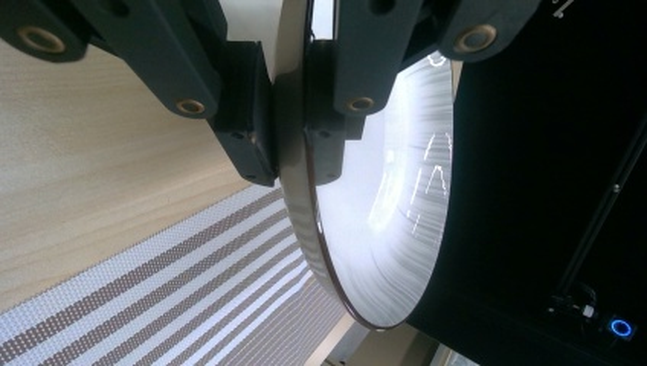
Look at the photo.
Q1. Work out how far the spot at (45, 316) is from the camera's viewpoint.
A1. 0.161 m

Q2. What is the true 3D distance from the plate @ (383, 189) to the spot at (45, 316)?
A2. 0.187 m

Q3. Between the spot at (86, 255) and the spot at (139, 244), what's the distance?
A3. 0.028 m

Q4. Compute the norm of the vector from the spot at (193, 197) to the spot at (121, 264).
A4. 0.055 m

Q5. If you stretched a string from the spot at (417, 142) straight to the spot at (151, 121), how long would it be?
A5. 0.157 m

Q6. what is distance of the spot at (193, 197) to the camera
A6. 0.214 m

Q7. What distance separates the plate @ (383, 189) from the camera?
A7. 0.200 m

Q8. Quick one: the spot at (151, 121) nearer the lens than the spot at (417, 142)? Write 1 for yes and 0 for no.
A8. 1

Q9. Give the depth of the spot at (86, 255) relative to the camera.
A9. 0.169 m

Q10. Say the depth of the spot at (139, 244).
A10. 0.192 m

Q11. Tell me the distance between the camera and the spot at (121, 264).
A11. 0.186 m

